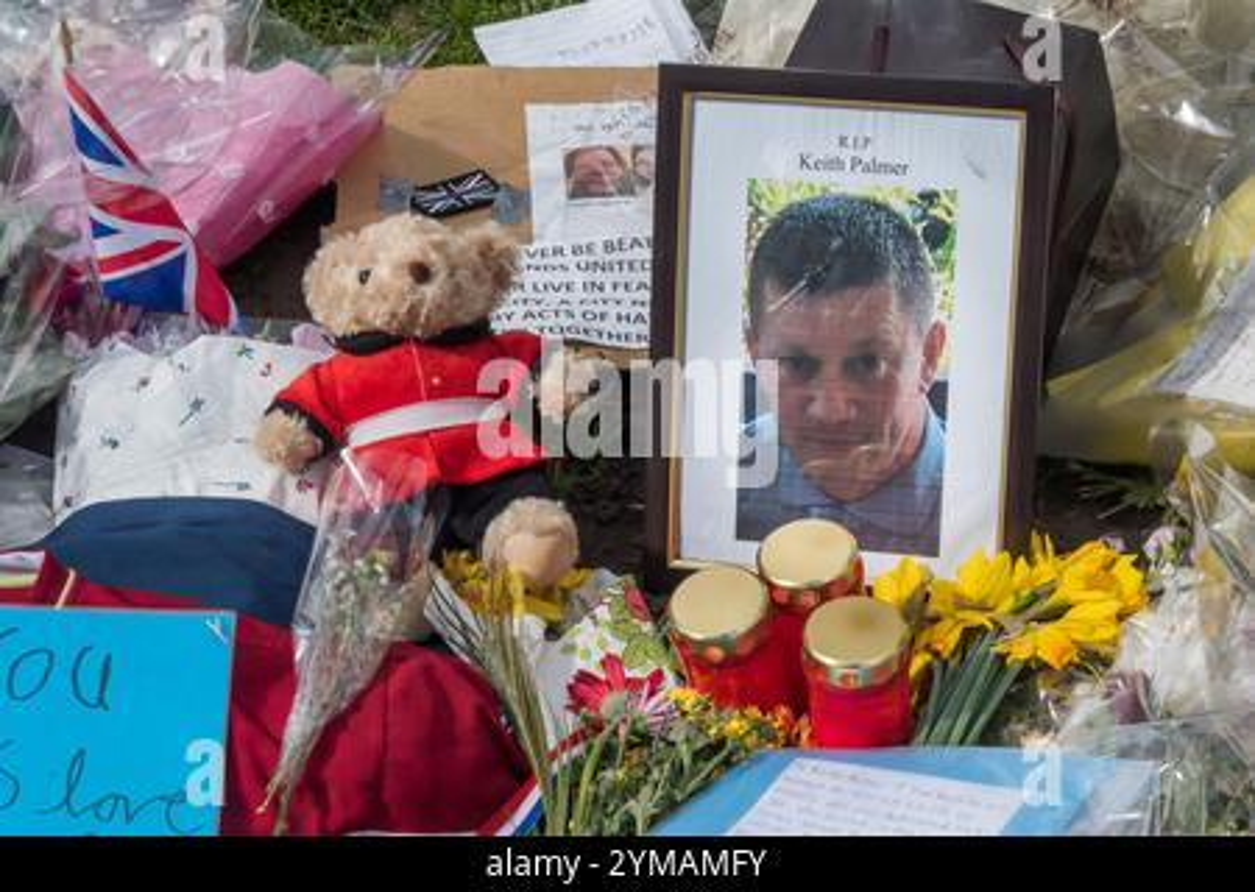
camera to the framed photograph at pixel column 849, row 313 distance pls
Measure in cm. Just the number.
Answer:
174.5
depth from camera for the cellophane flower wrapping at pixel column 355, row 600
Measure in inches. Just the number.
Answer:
61.8
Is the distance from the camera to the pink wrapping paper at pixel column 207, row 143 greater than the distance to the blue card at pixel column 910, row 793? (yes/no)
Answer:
yes
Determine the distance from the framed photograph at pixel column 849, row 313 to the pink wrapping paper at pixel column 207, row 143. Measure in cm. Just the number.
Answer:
56.2
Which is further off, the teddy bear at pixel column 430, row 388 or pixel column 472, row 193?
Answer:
pixel column 472, row 193
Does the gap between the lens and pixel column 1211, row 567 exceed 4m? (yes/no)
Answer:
no
